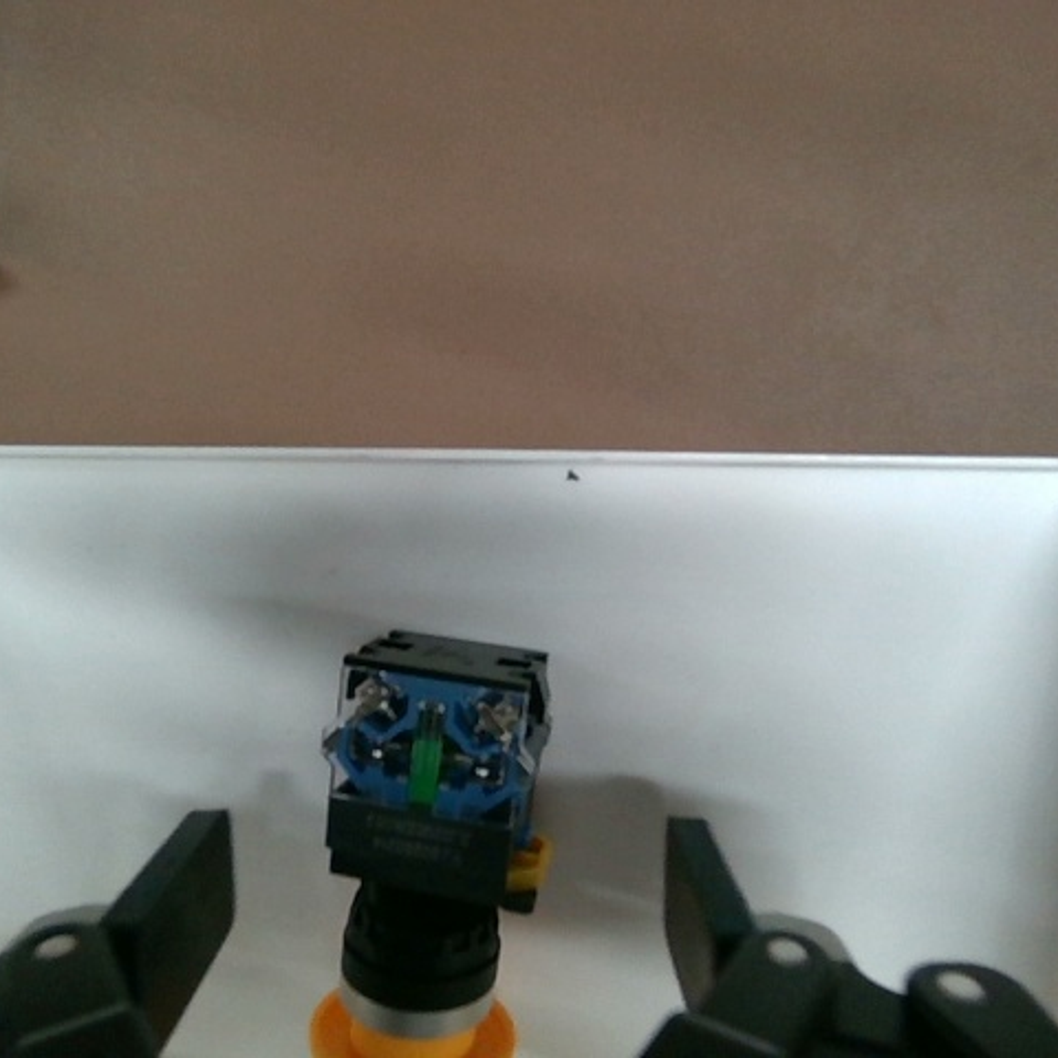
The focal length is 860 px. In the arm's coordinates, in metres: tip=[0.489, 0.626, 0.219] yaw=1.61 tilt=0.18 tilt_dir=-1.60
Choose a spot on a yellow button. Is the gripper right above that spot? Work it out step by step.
Yellow button: pixel (428, 849)
Going straight down, the gripper lands at: (454, 842)
Error right in the image: about 0.004 m
Error up in the image: about 0.014 m
Image right, in the arm's axes = (cos(yaw), sin(yaw)) = (cos(1.61), sin(1.61)) = (-0.039, 0.999)
Image up, in the arm's axes = (-sin(yaw), cos(yaw)) = (-0.999, -0.039)
Move = error right * image right + error up * image up = 0.004 * (-0.039, 0.999) + 0.014 * (-0.999, -0.039) = (-0.014, 0.003) m
New position = tip + move = (0.489, 0.626) + (-0.014, 0.003) = (0.475, 0.629) m
Distance to move = sqrt((-0.014)^2 + 0.003^2) = 0.014 m
Lined up (within 0.02 m)? 0.014 < 0.02, so yes
